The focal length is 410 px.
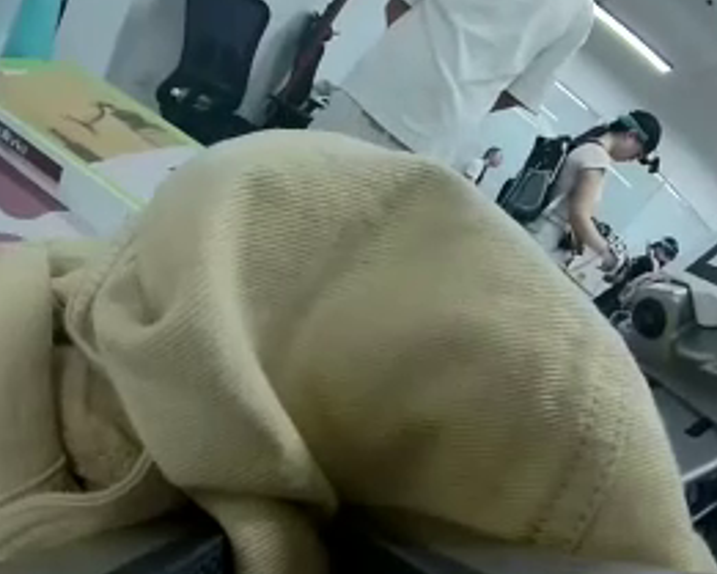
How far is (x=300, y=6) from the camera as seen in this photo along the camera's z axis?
257.8cm

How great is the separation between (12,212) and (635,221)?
564.9 cm

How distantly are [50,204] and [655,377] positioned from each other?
0.340 meters

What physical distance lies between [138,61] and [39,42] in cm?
187.9

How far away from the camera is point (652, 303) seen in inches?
6.54

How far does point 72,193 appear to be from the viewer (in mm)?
226

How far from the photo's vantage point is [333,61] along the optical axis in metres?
3.324

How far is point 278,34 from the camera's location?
261.6 cm

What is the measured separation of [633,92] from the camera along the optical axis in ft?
13.730

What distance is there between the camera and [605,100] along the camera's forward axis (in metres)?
4.316

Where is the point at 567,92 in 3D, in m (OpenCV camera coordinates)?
(2.445, -2.235, 4.436)

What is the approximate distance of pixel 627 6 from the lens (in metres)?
3.603

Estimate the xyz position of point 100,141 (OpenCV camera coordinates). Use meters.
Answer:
(-0.184, -0.109, 0.258)

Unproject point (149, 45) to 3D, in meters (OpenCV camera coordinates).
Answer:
(-0.993, -1.221, 1.733)

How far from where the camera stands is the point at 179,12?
1750mm

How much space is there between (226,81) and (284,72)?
1501 millimetres

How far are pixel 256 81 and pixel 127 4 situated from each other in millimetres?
1426
